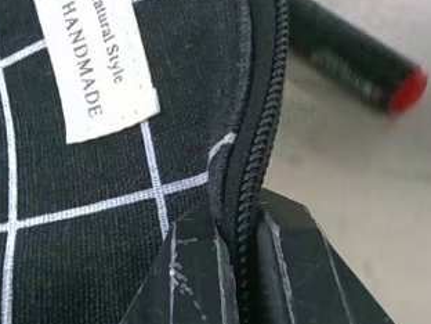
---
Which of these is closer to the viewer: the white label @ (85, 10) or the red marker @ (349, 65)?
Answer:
the white label
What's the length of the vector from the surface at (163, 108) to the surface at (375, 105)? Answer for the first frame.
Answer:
9.8 centimeters
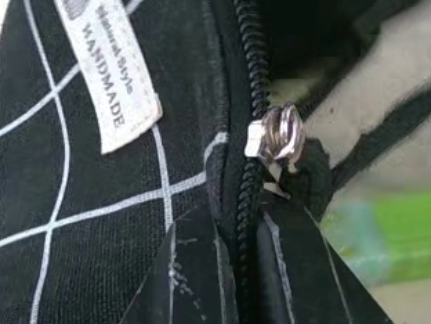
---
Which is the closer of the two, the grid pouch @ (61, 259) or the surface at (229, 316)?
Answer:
the surface at (229, 316)
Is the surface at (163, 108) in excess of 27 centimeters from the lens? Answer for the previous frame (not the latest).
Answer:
no
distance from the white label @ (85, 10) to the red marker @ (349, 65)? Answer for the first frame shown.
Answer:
9.4 centimeters
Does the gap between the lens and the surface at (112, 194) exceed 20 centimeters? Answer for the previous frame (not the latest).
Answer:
no
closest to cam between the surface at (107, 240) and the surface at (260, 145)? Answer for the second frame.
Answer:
the surface at (260, 145)
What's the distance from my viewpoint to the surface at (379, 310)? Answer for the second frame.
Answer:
6.5 centimeters
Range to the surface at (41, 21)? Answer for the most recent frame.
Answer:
16.1 centimeters
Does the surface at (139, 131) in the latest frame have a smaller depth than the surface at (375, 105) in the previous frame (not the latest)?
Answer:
yes
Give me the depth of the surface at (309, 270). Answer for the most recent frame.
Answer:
6.8 centimeters
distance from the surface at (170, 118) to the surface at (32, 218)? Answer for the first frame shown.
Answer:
3.7 centimeters
